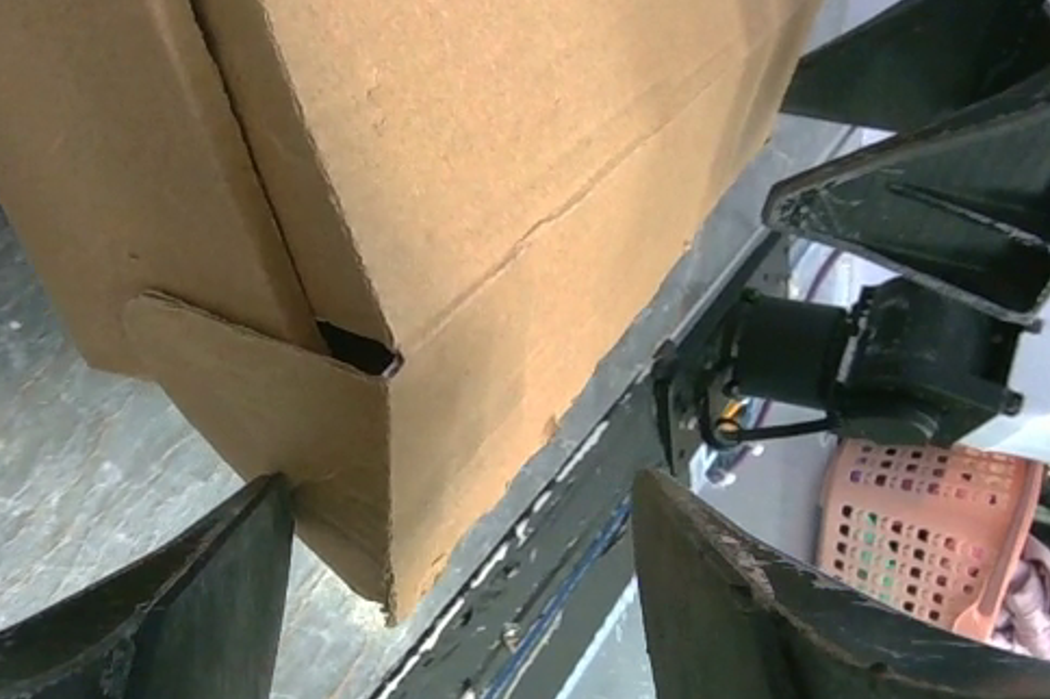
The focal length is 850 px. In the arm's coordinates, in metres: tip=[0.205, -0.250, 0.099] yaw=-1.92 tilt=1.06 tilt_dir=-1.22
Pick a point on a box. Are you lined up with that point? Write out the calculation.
Box: pixel (352, 140)
Going straight down, the gripper lands at: (451, 485)
Gap right in the image: about -0.037 m
Gap up in the image: about 0.059 m
Image right, in the arm's axes = (cos(yaw), sin(yaw)) = (cos(-1.92), sin(-1.92)) = (-0.342, -0.940)
Image up, in the arm's axes = (-sin(yaw), cos(yaw)) = (0.940, -0.342)
Move = gap right * image right + gap up * image up = -0.037 * (-0.342, -0.940) + 0.059 * (0.940, -0.342) = (0.068, 0.015) m
Target = tip + move = (0.205, -0.250) + (0.068, 0.015) = (0.273, -0.235) m
Distance to move = sqrt(0.068^2 + 0.015^2) = 0.070 m
Lined up (within 0.02 m)? 0.070 >= 0.02, so no
